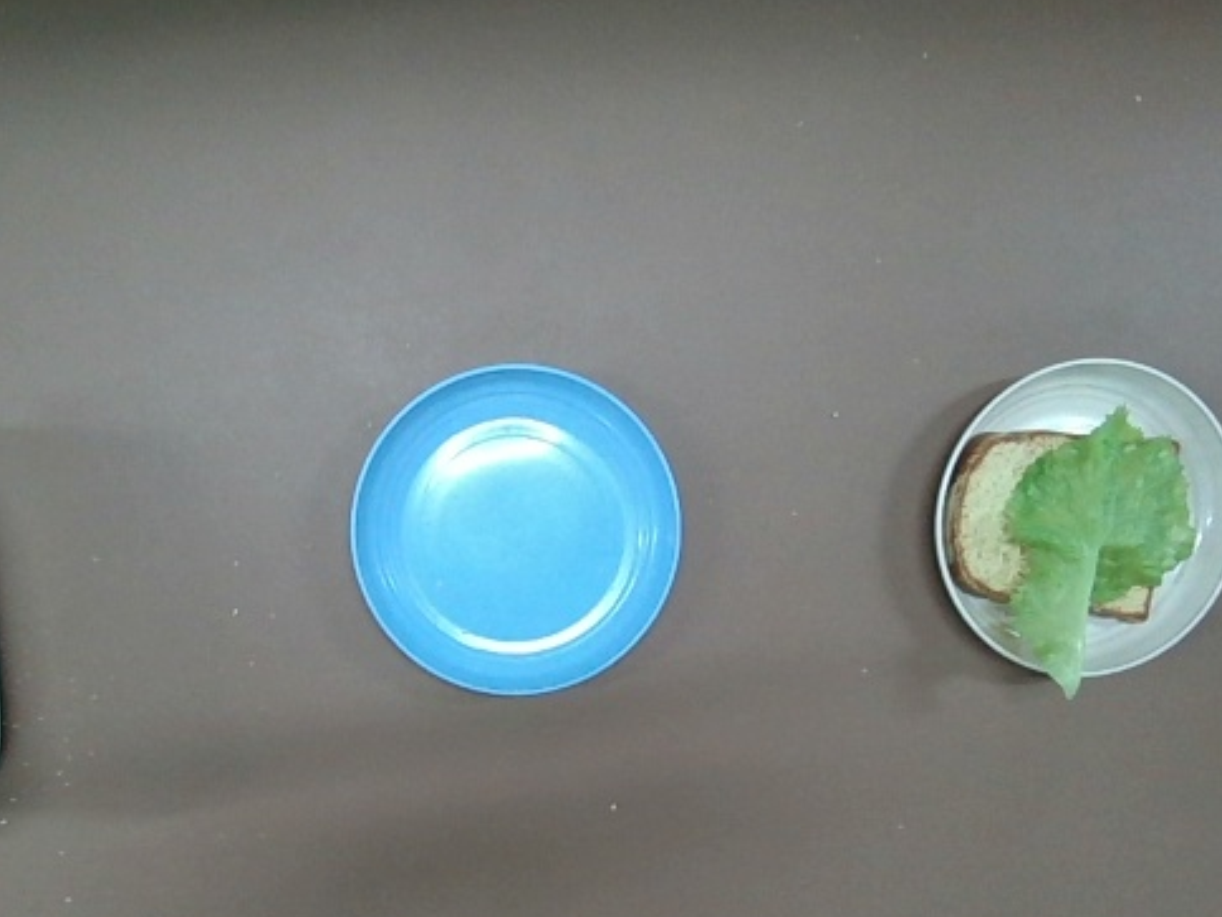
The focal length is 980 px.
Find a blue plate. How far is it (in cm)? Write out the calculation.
Position in the image: (513, 498)
Edge pixels: (352, 529), (680, 529)
Apparent size = 680 - 352 = 328 px
Real size: about 19.9 cm
Depth = focal length * real size / apparent size = 980 * 19.9 / 328 = 59.5 cm
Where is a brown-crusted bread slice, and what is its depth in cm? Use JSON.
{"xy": [985, 559], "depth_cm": 60.6}
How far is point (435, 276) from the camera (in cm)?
59.4
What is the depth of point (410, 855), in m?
0.631
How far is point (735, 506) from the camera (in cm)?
61.8
